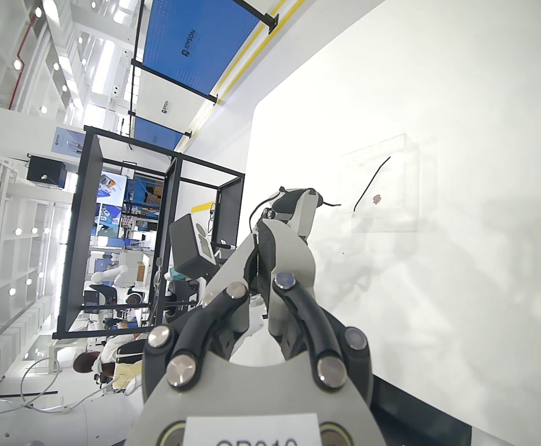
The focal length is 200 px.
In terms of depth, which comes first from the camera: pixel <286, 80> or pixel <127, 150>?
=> pixel <286, 80>
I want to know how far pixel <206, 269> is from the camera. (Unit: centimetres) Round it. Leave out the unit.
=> 22
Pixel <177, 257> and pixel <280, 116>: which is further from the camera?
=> pixel <280, 116>
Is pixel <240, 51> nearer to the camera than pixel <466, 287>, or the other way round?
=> pixel <466, 287>
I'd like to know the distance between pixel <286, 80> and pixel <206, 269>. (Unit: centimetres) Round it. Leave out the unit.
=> 58
